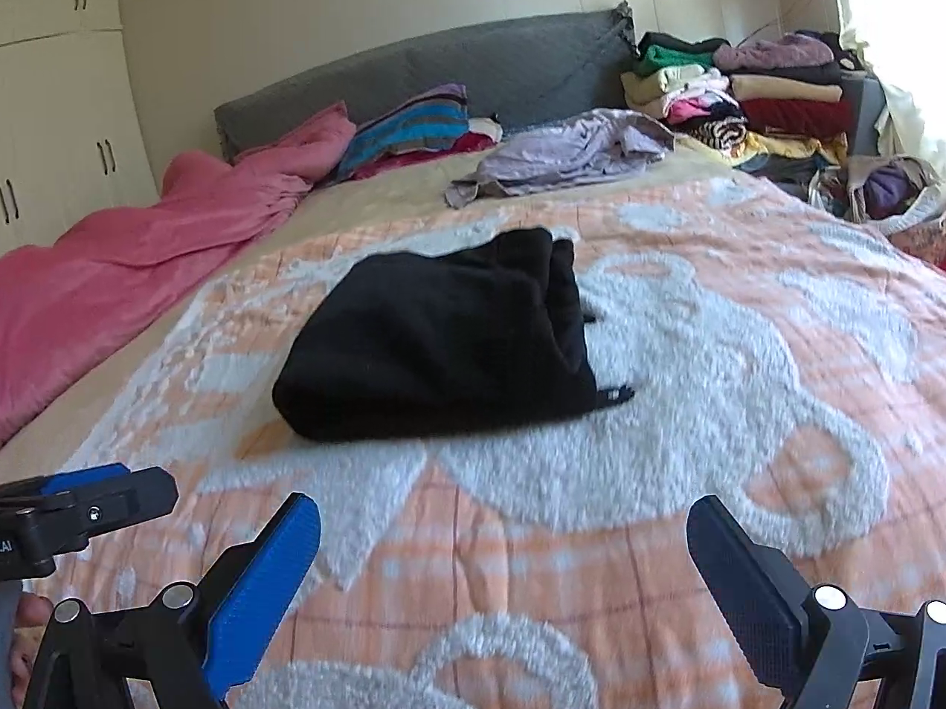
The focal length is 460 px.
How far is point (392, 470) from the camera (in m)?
0.242
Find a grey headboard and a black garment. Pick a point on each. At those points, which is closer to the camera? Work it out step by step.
Grey headboard: at (526, 72), depth ≈ 174.3 cm
Black garment: at (471, 340), depth ≈ 26.5 cm
Compare the depths: 26.5 < 174.3
Answer: black garment
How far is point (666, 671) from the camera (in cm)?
14.1
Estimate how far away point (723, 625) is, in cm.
14.8
